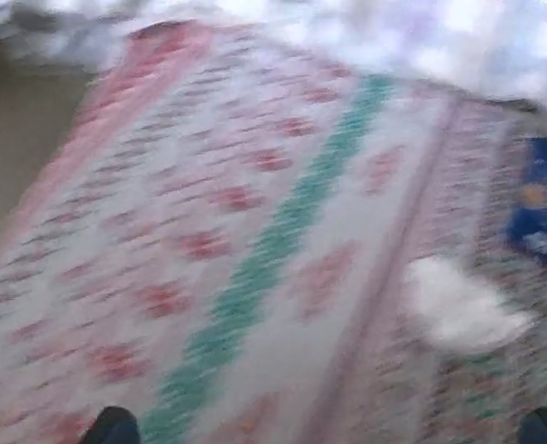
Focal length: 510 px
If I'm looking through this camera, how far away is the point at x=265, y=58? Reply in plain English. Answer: The point at x=265, y=58 lies at roughly 27.5 cm from the camera.
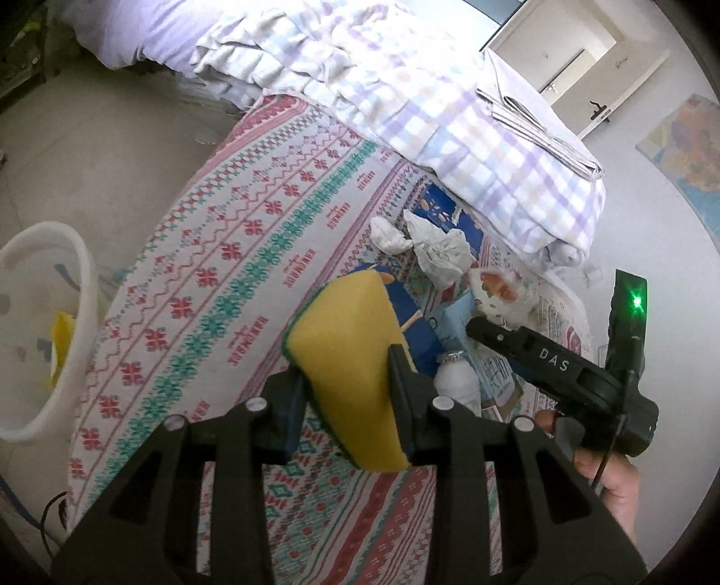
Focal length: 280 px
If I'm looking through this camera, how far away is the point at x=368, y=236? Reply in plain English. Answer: The point at x=368, y=236 lies at roughly 25.4 cm from the camera.
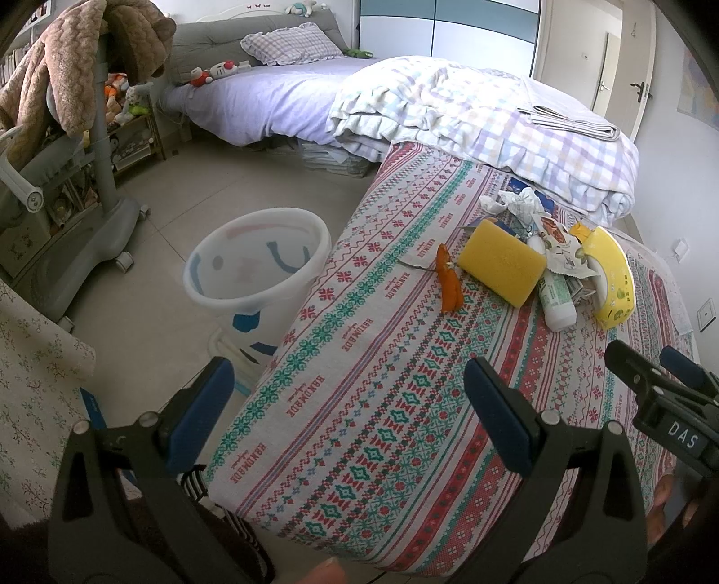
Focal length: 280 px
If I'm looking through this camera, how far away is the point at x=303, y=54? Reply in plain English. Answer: The point at x=303, y=54 lies at roughly 122.9 cm from the camera.
